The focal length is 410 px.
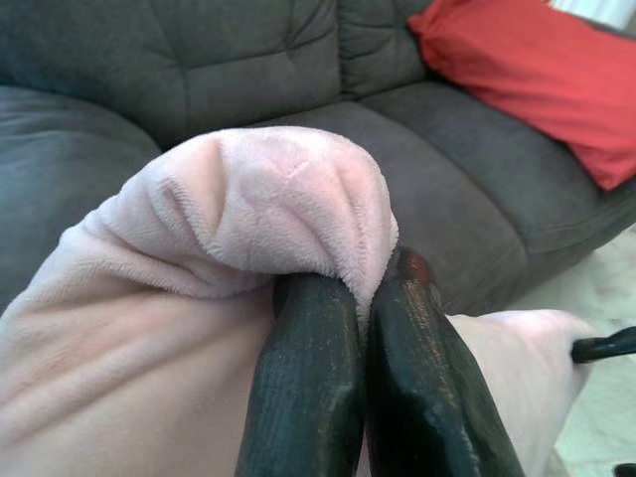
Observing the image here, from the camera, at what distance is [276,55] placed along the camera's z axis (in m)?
0.79

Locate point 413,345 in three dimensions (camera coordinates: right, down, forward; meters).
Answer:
(0.014, 0.017, 0.060)

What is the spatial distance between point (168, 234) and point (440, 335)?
0.06 m

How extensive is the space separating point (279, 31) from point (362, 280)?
82.6 centimetres

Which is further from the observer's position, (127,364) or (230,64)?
(230,64)

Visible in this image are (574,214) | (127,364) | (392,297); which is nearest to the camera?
(392,297)

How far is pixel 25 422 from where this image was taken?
3.17 inches

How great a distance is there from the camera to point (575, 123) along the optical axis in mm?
797

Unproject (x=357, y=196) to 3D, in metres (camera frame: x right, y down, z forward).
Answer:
(0.007, -0.007, 0.076)

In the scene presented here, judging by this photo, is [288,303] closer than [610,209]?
Yes

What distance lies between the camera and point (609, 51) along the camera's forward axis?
856 mm

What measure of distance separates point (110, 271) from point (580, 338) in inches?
13.84

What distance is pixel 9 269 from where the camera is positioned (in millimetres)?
339

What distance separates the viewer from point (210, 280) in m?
0.10

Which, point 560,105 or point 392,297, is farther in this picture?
point 560,105

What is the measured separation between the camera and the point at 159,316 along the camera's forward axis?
9.6cm

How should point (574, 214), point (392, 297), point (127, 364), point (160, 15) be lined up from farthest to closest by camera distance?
1. point (574, 214)
2. point (160, 15)
3. point (127, 364)
4. point (392, 297)

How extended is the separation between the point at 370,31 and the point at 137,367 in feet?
3.13

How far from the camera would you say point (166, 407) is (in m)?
0.09

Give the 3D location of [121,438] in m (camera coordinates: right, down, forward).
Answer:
(-0.041, 0.042, 0.083)

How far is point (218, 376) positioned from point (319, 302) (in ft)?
0.14

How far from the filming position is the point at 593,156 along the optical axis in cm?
78.6

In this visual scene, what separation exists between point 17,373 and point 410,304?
85 millimetres
